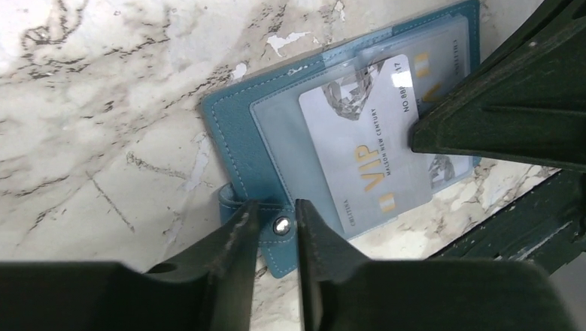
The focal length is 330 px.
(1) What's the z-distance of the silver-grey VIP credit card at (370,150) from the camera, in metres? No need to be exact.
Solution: Its depth is about 0.16 metres.
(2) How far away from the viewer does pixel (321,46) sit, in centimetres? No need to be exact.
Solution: About 15 centimetres.
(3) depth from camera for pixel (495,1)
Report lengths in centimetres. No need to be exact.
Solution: 19 centimetres, roughly.
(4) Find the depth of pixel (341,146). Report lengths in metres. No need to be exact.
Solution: It's roughly 0.16 metres from the lens.
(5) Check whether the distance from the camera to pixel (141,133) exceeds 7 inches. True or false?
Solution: false
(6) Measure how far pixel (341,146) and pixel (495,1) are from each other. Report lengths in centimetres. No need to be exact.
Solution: About 13 centimetres.
